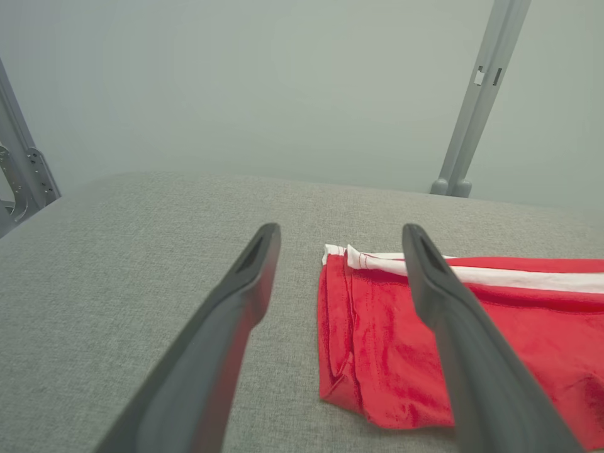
A string stretched from the shorts at pixel (557, 327) to pixel (526, 97) would measure 52.0 cm.
The distance from the camera to the shorts at pixel (557, 327) is 20.7 cm.
How much farther pixel (526, 97) is than pixel (121, 234) from the camera: 23.3 cm.
Relative to the camera, pixel (379, 259) sits at a depth of 25.0 cm.
The distance from the camera to pixel (170, 126) is 62.0 cm.
